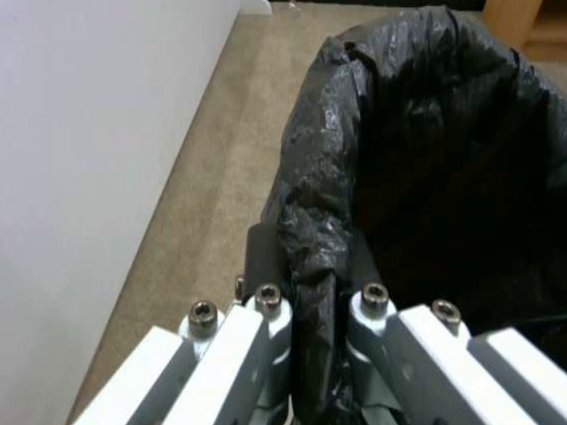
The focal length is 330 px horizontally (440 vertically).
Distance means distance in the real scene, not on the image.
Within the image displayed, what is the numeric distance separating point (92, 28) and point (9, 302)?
313mm

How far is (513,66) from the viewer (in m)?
0.166

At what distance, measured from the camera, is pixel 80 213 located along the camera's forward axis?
0.479m

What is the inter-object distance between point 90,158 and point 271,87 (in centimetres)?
65.6

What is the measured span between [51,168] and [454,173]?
1.531ft

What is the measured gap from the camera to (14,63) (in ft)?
1.173

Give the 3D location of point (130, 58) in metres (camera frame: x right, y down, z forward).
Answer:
(-0.281, -0.212, 0.587)

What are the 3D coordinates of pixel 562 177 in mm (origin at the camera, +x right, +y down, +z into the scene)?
(144, -14, 173)

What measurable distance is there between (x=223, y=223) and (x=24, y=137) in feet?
1.305

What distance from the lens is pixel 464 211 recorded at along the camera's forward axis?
197mm

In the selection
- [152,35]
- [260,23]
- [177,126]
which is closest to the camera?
[152,35]

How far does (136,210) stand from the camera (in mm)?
637

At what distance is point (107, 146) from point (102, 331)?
0.789ft

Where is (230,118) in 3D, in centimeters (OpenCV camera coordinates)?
(-15.3, -20.4, 94.7)

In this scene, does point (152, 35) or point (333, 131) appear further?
point (152, 35)

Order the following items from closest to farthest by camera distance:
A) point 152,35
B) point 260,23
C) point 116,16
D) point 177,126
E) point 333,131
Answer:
point 333,131, point 116,16, point 152,35, point 177,126, point 260,23

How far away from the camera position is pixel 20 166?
37.3 cm

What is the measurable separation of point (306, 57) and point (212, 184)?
572 mm

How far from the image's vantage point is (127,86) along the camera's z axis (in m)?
0.582

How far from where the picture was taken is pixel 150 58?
2.167 ft

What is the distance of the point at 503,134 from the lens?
17.8 cm

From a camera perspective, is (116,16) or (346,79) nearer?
(346,79)

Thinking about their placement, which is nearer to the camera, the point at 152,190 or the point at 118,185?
the point at 118,185
